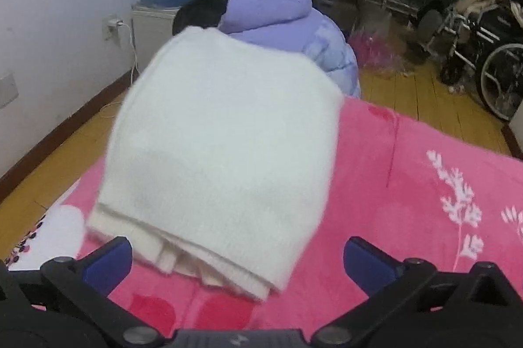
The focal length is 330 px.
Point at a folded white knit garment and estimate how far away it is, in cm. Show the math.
Pixel: (221, 148)
Edge pixels: (112, 126), (328, 193)
Span in the image = sqrt((328 - 112)^2 + (193 - 126)^2) = 226 px
Physical span ≈ 23.0 cm
Depth = focal length * physical span / span in the image = 330 * 23.0 / 226 = 33.6 cm
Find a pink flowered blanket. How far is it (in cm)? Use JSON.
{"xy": [432, 179], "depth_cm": 41.8}
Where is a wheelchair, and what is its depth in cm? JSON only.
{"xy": [499, 51], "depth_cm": 135.0}
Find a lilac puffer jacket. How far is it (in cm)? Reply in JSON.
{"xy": [279, 16], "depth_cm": 77.7}
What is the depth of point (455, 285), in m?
0.074
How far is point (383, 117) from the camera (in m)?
0.506
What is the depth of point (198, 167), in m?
0.301
